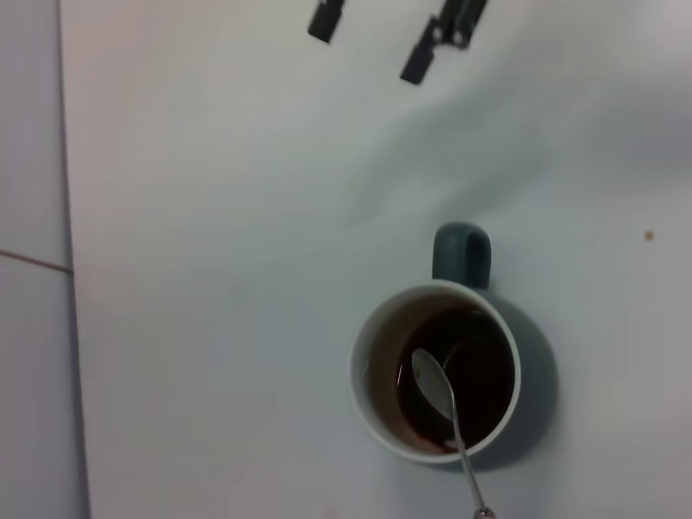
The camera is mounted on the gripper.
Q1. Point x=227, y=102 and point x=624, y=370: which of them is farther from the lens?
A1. point x=227, y=102

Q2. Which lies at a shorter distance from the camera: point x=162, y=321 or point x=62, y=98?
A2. point x=162, y=321

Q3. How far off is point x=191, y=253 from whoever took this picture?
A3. 46.2 centimeters

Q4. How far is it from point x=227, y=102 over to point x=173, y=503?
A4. 27.7 centimeters

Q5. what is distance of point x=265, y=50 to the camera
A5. 47.6 centimeters

